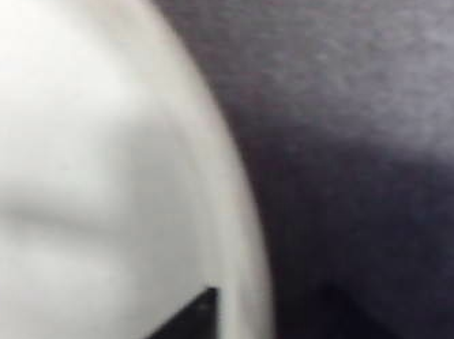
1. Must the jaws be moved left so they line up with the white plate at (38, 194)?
yep
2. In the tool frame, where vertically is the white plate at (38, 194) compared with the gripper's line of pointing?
up: 0.6 in
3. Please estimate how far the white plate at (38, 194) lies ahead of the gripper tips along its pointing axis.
1.0 in
